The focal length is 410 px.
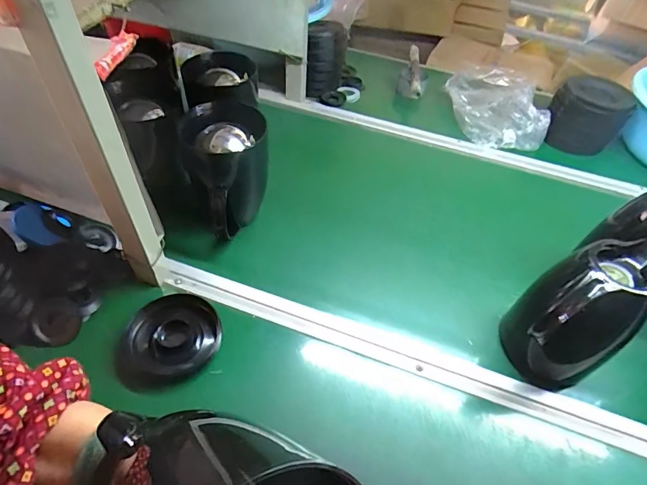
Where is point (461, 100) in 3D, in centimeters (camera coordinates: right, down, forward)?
(35.0, -36.1, 102.9)

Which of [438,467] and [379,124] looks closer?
[438,467]

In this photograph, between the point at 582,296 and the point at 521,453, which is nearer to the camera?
the point at 582,296

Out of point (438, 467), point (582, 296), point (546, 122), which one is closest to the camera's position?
point (582, 296)

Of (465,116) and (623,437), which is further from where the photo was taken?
(465,116)

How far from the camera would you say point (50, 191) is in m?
0.603

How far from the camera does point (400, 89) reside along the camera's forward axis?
1053 millimetres

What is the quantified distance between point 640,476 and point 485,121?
0.752 meters

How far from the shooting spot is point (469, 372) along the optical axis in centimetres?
56.9

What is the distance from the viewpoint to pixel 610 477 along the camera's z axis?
49.2 centimetres

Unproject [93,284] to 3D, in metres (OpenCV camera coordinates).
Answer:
(-0.330, 0.061, 0.582)

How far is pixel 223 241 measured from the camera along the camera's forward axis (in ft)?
2.211

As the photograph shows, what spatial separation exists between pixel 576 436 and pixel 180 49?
1.152 meters

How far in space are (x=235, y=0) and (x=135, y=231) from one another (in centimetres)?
61.8

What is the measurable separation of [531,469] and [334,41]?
896 mm

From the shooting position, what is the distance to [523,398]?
55.1 centimetres

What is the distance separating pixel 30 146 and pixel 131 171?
0.507ft

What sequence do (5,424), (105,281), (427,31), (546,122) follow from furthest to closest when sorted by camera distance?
(427,31), (546,122), (105,281), (5,424)

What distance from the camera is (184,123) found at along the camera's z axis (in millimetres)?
626

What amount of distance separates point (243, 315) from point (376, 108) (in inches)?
27.64

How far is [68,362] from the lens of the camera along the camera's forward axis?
1.176 feet

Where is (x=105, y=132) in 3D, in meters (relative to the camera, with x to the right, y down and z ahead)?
(-0.235, -0.118, 0.436)

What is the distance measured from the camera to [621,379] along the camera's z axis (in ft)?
1.993
